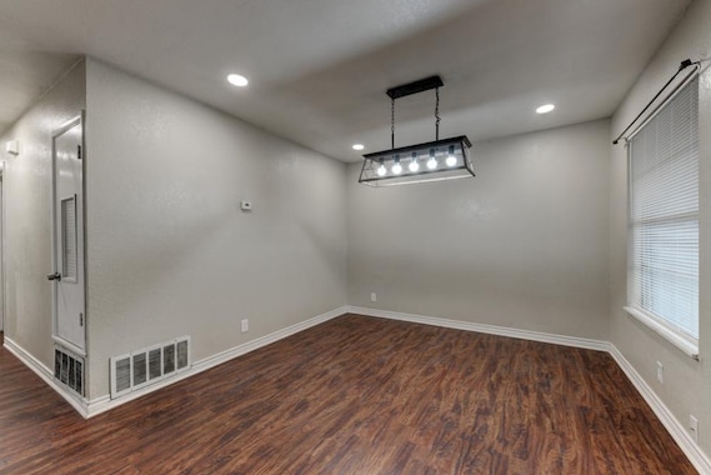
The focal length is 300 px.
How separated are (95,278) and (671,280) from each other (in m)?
4.36

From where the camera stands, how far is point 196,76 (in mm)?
2622

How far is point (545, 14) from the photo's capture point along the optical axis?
1.86 meters

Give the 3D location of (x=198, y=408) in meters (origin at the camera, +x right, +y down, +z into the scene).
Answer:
(-1.25, 1.36, 2.41)

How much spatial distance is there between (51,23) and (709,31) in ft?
12.9

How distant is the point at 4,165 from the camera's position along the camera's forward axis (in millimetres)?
3661

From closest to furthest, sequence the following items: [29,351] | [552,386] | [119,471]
[119,471]
[552,386]
[29,351]

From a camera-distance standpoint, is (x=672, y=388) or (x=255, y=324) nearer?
(x=672, y=388)

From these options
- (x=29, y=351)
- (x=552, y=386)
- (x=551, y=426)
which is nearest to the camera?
(x=551, y=426)

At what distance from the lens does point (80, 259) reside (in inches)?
94.3

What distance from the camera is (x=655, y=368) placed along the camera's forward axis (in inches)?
89.4

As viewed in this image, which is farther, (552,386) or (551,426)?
(552,386)

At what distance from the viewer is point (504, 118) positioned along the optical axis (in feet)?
11.3

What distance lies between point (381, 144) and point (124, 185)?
315 cm

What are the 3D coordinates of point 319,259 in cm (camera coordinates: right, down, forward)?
(-57, 35, 481)

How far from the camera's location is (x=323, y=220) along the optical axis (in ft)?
16.1

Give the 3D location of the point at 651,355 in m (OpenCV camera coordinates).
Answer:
(2.37, 0.94, 2.34)

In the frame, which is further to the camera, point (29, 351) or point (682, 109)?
point (29, 351)

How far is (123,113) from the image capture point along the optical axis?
2.53m

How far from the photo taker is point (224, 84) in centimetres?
275

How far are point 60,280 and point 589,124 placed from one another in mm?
5698

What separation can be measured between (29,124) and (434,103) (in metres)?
4.17

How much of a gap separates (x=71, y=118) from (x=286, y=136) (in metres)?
2.18
